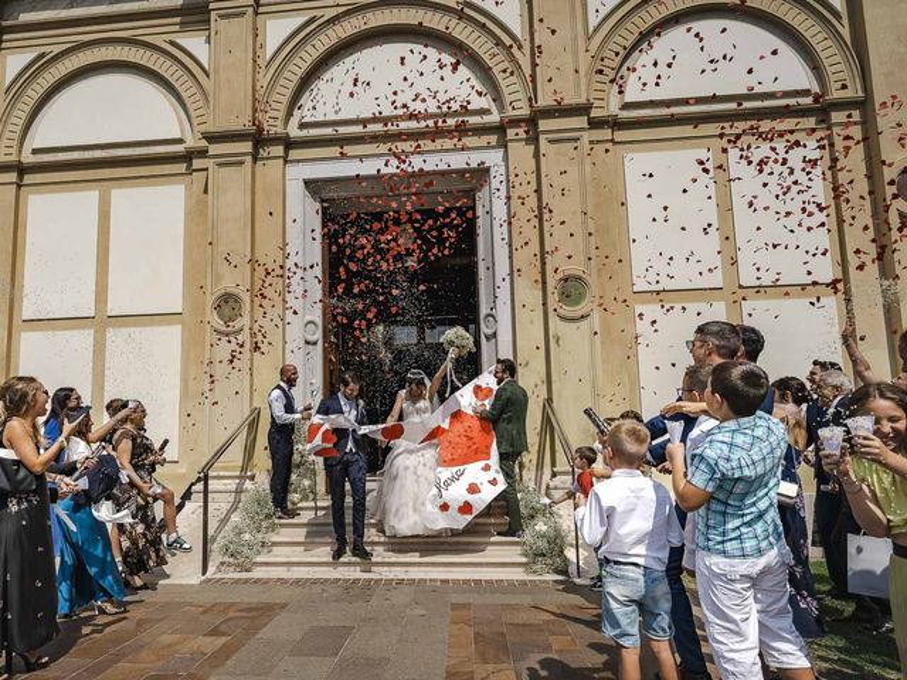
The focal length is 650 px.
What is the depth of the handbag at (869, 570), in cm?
310.9
